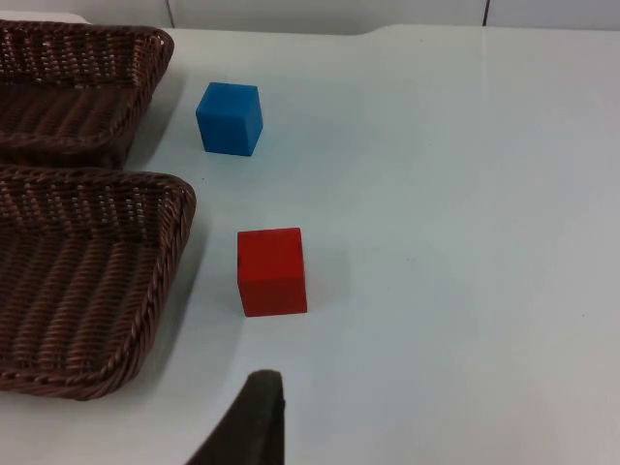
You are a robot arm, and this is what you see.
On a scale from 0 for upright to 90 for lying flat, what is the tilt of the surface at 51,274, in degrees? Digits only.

89

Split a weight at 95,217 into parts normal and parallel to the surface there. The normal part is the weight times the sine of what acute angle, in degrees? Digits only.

20

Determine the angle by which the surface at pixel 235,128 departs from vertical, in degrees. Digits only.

2

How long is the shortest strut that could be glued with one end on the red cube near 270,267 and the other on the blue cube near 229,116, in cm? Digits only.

14.4

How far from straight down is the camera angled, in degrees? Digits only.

42

